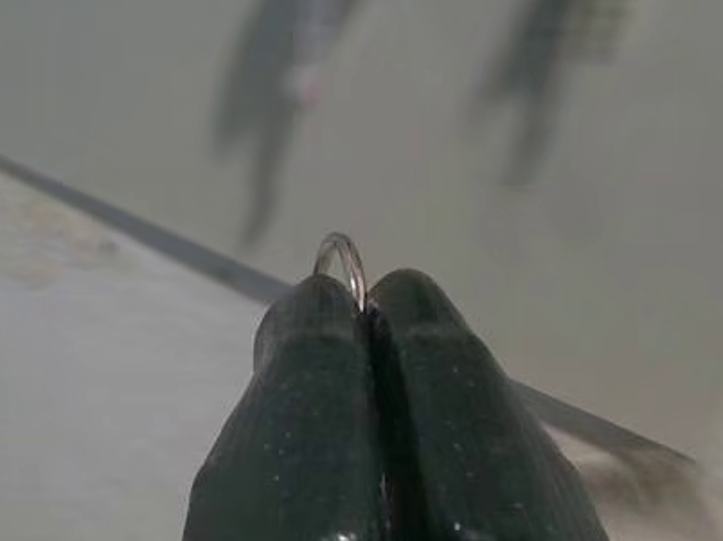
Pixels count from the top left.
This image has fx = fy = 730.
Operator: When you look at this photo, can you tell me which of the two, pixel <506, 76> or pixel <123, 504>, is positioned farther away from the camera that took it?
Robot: pixel <123, 504>
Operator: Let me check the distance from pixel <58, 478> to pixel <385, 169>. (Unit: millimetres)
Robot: roughly 245 millimetres
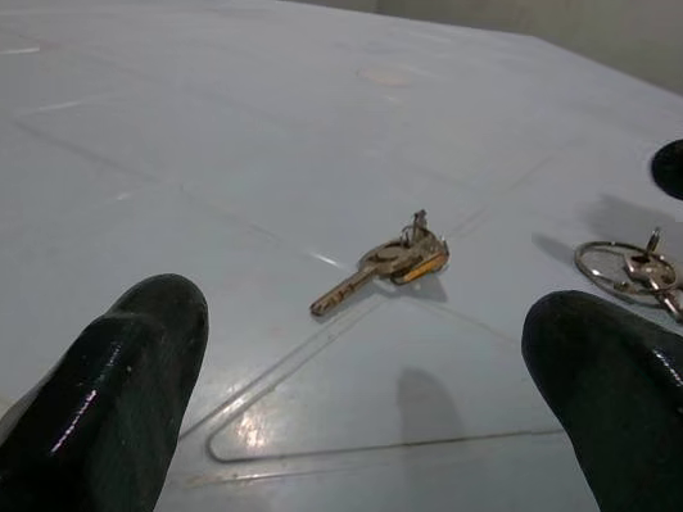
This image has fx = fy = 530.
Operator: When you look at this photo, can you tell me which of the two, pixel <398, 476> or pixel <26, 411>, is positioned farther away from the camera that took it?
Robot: pixel <398, 476>
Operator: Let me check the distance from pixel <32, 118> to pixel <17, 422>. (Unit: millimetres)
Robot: roughly 257 millimetres
